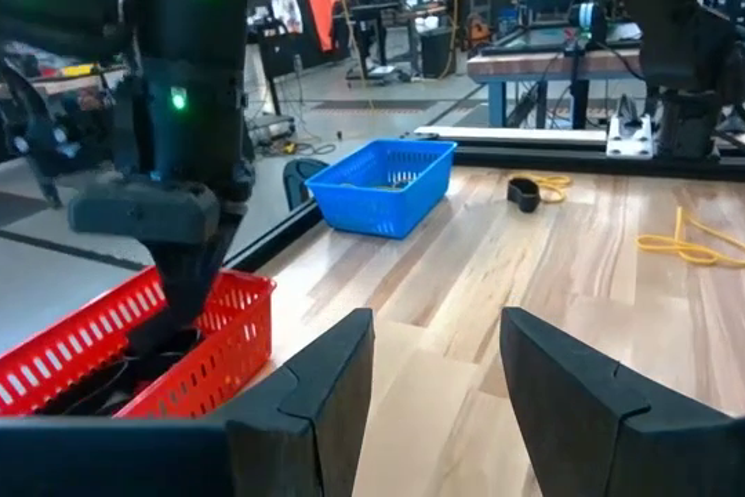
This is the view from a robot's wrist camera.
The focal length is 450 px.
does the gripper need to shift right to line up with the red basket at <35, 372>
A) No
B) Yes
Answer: A) No
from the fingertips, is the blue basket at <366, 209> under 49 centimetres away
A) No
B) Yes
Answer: B) Yes
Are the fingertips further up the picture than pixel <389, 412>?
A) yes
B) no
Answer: A) yes
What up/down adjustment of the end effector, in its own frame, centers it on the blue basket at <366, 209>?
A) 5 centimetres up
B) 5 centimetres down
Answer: B) 5 centimetres down
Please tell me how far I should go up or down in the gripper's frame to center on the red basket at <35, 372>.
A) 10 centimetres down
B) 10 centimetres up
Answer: A) 10 centimetres down
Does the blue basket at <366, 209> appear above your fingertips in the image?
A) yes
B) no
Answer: A) yes
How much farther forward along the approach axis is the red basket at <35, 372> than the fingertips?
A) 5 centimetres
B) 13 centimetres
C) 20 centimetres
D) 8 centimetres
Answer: B) 13 centimetres
